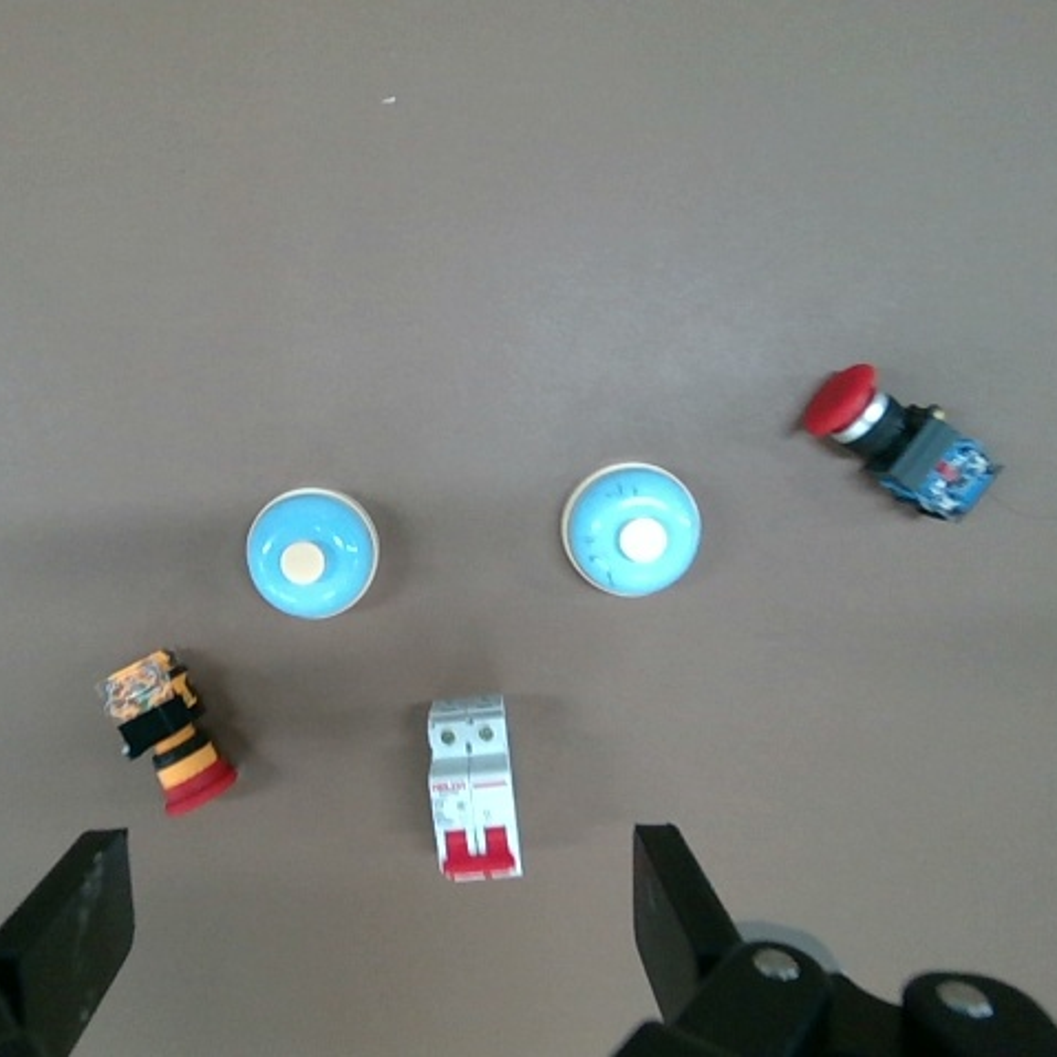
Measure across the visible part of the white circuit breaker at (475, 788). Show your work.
True size ~ 3.6 cm
Opposite edges: (431, 793), (513, 784)
Apparent size = sqrt((513 - 431)**2 + (793 - 784)**2) = 82 px
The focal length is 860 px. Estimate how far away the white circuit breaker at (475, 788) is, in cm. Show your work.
Distance from the camera = focal length * true size / apparent size = 860 * 3.6 / 82 = 37.8 cm
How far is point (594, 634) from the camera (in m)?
0.42
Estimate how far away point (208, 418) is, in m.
0.42
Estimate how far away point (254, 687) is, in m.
0.43
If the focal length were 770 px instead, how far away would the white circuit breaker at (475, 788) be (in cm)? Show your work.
Distance from the camera = focal length * true size / apparent size = 770 * 3.6 / 82 = 33.8 cm
